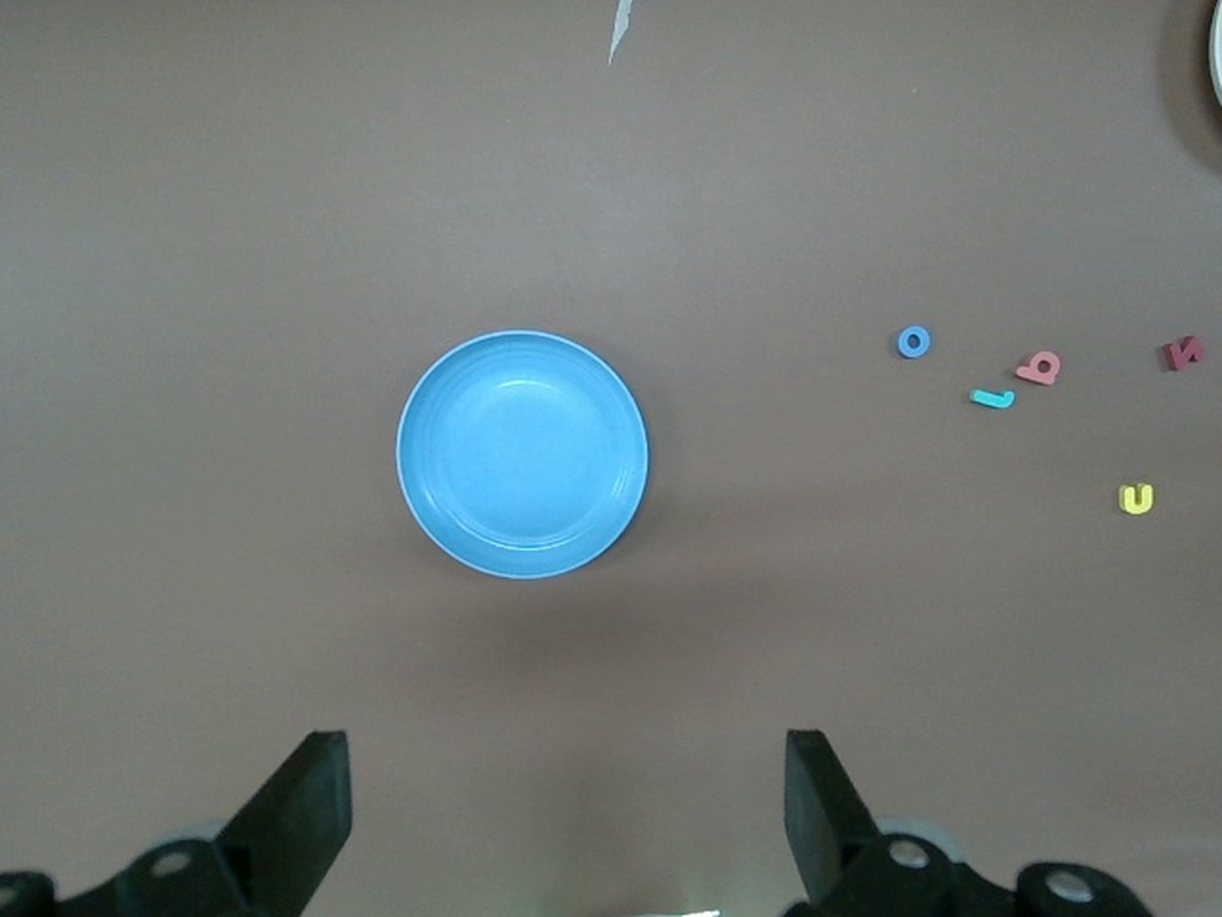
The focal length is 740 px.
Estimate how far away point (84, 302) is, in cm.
58.2
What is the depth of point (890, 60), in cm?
55.6
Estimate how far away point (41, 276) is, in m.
0.578
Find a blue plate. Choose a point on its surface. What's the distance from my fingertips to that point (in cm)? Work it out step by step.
Where the fingertips would meet: at (570, 746), depth ≈ 16.4 cm
Blue plate: at (524, 447), depth ≈ 59.8 cm
Ahead = object depth - fingertip depth = 59.8 - 16.4 = 43.4 cm
Right of the fingertips ≈ -6.4 cm
Down from the fingertips ≈ -7.7 cm
Straight-line distance = sqrt(ahead^2 + right^2 + down^2) = sqrt(43.4^2 + (-6.4)^2 + (-7.7)^2) = 44.5 cm
